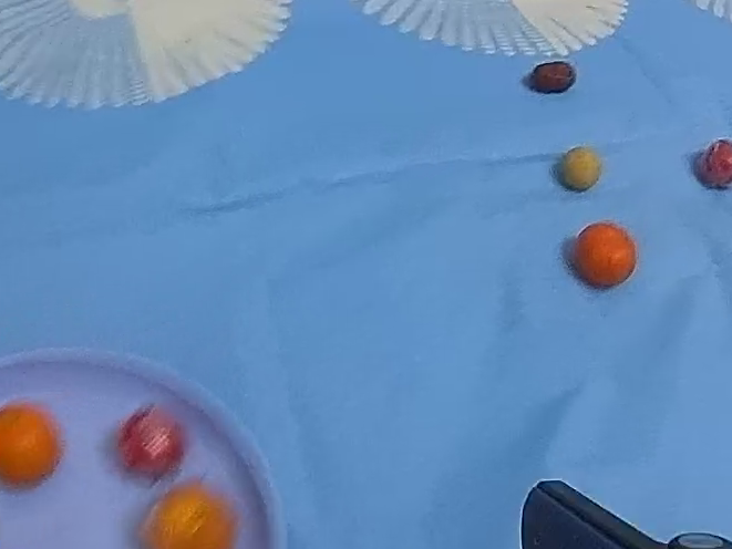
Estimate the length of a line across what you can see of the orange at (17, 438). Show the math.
Real span ≈ 3.8 cm
Edges: (2, 408), (39, 482)
Apparent span = √((39 − 2)² + (482 − 408)²) = 83 px
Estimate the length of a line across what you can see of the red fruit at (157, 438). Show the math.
Real span ≈ 3.1 cm
Edges: (126, 469), (175, 421)
Apparent span = √((175 − 126)² + (469 − 421)²) = 69 px
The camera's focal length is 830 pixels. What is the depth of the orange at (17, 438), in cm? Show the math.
Depth = focal length × real span / apparent span = 830 × 3.8 / 83 = 38.0 cm
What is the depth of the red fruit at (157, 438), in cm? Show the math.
Depth = focal length × real span / apparent span = 830 × 3.1 / 69 = 37.3 cm
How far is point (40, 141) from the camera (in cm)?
52.4
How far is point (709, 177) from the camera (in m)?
0.492
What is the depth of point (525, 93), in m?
0.548
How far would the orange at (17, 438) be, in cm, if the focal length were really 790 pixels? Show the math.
Depth = focal length × real span / apparent span = 790 × 3.8 / 83 = 36.2 cm
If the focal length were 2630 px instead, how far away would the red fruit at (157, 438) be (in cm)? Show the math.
Depth = focal length × real span / apparent span = 2630 × 3.1 / 69 = 118.2 cm
